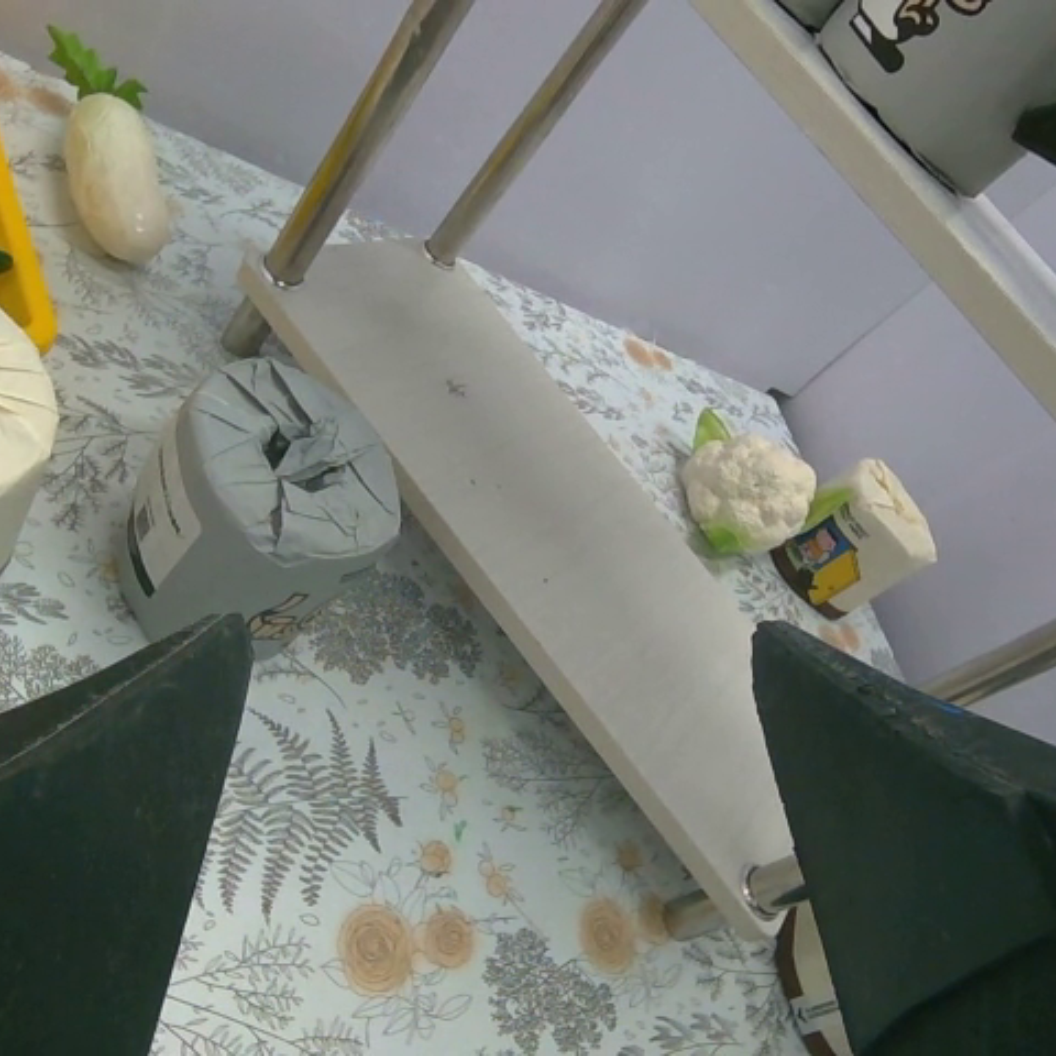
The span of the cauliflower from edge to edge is 11.6 cm.
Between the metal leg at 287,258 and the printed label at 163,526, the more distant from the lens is the metal leg.
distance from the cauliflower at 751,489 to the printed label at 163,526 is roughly 52.3 cm
